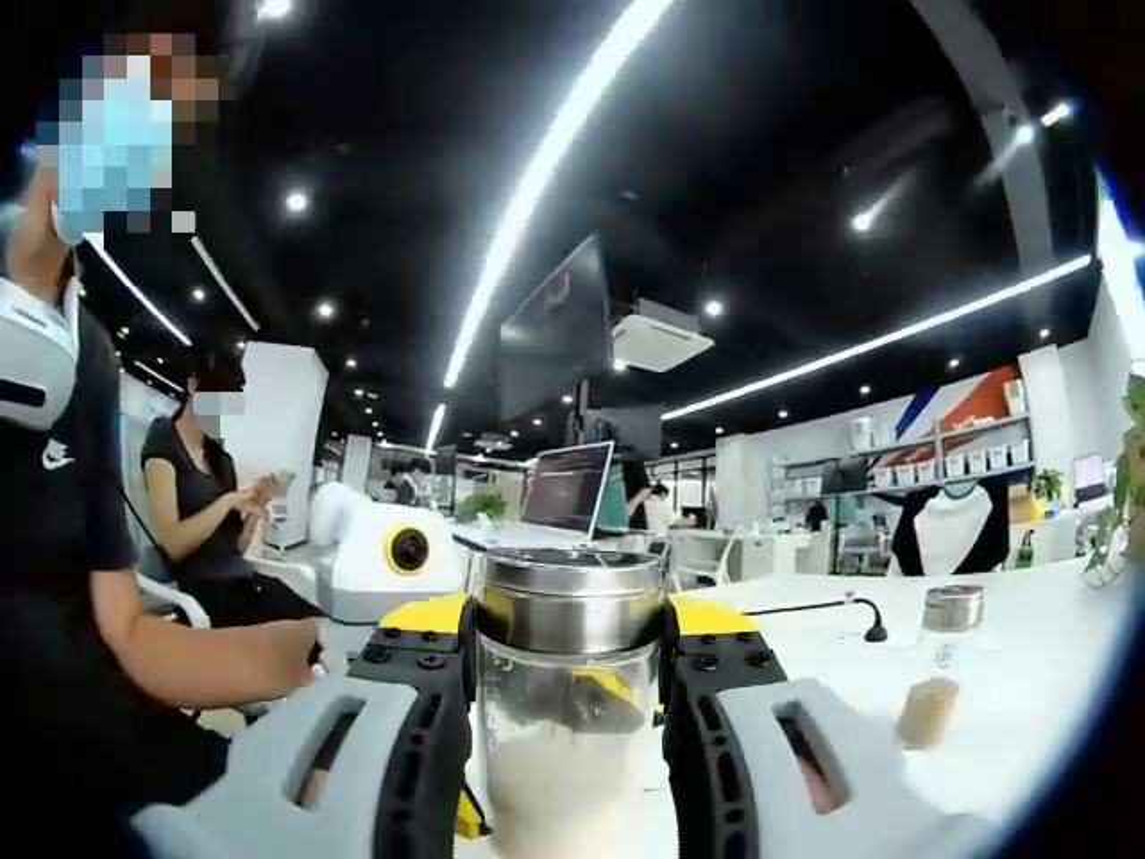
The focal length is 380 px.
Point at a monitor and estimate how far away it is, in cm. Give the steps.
Pixel: (566, 487)
Edges: (556, 526), (576, 446)
Size in pixels = sqrt((576 - 556)^2 + (526 - 446)^2) = 82 px
True size ≈ 21.4 cm
Distance from the camera = focal length * true size / size in pixels = 380 * 21.4 / 82 = 99.2 cm
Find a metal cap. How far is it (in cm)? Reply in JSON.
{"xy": [550, 600], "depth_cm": 8.3}
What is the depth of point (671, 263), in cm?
291.0
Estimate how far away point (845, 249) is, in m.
2.214
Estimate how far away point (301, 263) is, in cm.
283.6
